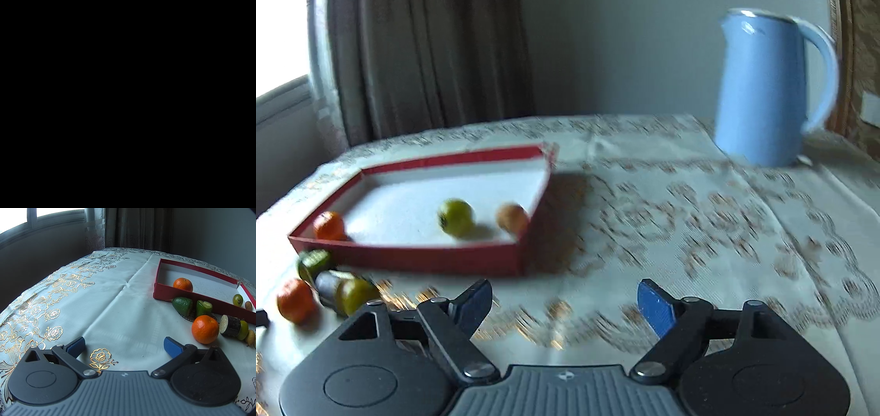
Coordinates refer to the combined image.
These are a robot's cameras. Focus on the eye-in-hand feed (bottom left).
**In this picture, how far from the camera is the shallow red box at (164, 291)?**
Somewhere near 0.210 meters.

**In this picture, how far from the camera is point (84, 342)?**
Somewhere near 0.139 meters.

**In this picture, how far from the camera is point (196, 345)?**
Somewhere near 0.144 meters.

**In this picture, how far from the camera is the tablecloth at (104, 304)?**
Somewhere near 0.216 meters.

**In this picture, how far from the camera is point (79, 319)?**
Somewhere near 0.185 meters.

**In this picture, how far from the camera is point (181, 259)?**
Somewhere near 0.484 meters.

